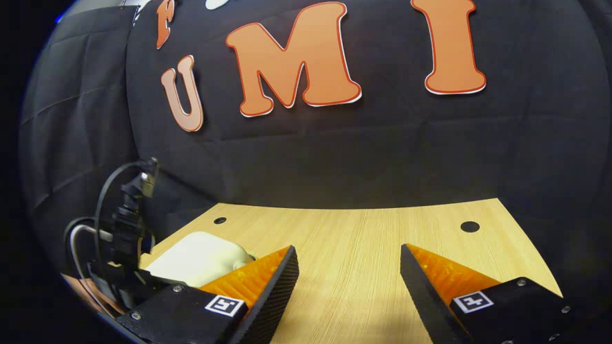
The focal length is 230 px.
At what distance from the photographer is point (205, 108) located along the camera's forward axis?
2.209 feet

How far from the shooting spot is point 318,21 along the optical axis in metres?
0.421

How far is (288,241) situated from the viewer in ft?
1.960

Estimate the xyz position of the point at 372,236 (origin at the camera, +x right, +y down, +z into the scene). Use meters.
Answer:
(0.167, 0.195, 0.538)

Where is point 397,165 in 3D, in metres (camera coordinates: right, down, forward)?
(0.237, -0.017, 0.546)

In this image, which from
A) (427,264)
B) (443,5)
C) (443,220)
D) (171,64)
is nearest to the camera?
(427,264)

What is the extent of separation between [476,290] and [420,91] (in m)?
0.487

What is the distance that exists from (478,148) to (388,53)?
0.355m

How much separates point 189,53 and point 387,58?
66.1 cm

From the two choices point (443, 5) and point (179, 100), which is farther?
point (179, 100)

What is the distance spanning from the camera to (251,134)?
2.142ft

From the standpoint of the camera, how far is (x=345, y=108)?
51.3cm

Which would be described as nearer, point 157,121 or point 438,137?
point 438,137

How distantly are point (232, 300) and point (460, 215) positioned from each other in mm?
621

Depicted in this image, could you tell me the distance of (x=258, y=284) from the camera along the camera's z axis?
106 mm

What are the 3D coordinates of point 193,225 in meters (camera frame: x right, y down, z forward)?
(-0.445, 0.240, 0.764)

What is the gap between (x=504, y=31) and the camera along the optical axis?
0.838ft

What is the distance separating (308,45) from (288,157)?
13.97 inches

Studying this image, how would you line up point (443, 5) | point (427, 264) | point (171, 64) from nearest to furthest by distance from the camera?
point (427, 264)
point (443, 5)
point (171, 64)

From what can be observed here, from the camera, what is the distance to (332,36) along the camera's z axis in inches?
16.89

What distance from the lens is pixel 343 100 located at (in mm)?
502

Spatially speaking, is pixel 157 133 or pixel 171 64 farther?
pixel 157 133

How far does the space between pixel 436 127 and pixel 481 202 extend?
31.5 cm
